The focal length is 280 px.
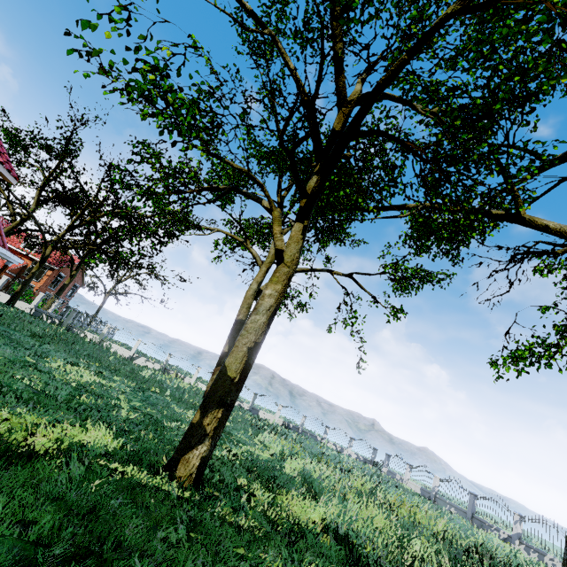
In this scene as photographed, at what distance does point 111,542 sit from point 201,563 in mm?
1231

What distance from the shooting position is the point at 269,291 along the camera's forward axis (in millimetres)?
8156

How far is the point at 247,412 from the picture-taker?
1107 inches

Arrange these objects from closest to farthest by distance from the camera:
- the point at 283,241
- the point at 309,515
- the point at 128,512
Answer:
1. the point at 128,512
2. the point at 309,515
3. the point at 283,241

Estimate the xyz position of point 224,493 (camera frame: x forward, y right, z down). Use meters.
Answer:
(6.05, -1.26, 4.49)

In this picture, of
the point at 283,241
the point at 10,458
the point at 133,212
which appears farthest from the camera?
the point at 133,212

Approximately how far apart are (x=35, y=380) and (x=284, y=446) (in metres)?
12.6

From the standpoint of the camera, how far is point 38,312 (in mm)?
26031

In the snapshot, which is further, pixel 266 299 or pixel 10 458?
pixel 266 299

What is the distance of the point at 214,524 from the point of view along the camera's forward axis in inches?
183

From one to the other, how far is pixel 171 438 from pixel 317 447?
56.9 feet

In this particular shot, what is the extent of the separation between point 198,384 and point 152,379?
11.0 metres

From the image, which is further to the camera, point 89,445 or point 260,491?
point 260,491

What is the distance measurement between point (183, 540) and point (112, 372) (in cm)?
1522

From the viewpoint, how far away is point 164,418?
406 inches

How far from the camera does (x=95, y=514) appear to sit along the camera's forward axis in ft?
11.6

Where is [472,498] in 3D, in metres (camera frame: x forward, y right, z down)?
(21.02, 14.02, 15.93)

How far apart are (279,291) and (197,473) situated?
4726mm

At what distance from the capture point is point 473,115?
10438 mm

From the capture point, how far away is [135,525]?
3.65m

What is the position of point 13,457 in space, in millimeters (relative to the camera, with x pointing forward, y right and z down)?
(3906, -3717, 2399)

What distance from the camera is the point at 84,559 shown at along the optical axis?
9.85ft

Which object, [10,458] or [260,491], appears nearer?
[10,458]
